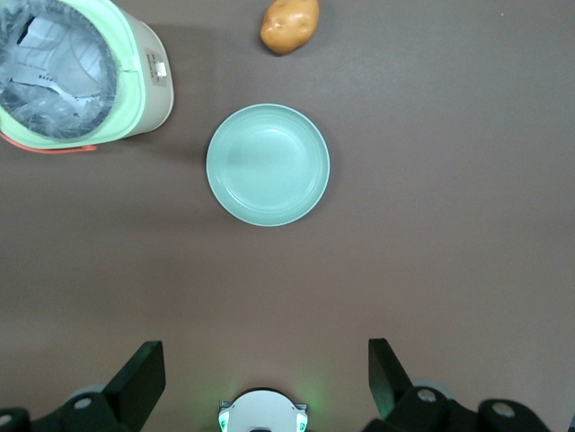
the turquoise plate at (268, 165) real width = 20 centimetres
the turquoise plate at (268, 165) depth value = 57 centimetres
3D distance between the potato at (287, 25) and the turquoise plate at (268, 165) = 21 centimetres
